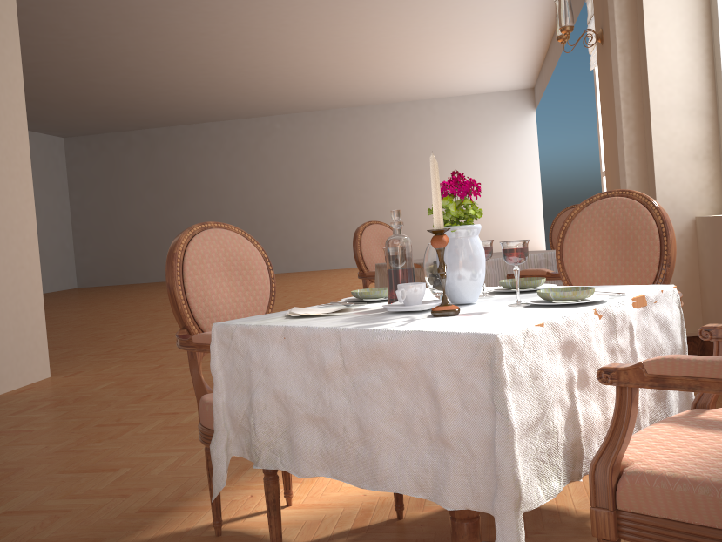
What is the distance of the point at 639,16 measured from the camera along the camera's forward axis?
4342 mm

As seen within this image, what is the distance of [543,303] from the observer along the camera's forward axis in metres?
1.55

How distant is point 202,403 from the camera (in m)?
2.14

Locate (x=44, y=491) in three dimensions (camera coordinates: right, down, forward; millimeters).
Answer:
(-1169, 813, 2876)

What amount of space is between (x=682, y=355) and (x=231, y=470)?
6.87ft

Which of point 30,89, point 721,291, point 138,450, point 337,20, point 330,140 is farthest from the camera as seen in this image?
point 330,140

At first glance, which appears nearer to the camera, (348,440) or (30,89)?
(348,440)

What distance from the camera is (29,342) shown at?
5.37 m

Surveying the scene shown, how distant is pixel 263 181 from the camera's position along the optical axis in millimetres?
19651

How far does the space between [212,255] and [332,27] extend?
998 cm

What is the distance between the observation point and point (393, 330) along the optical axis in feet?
4.60

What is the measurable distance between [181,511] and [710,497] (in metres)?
1.80

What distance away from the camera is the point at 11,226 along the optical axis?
17.3 feet

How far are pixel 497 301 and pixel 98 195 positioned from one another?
20.1m

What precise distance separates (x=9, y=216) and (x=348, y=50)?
29.2 feet

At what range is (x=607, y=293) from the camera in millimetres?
1740

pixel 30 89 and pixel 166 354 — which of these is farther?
pixel 30 89

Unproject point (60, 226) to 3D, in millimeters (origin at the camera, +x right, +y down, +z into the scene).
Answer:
(-7789, -1165, 20023)

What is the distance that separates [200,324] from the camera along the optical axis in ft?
7.55

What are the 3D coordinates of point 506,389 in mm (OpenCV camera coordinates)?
(236, 193, 1256)

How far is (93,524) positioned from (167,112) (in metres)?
16.5

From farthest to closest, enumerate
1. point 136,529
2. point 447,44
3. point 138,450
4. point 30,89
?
point 30,89
point 447,44
point 138,450
point 136,529
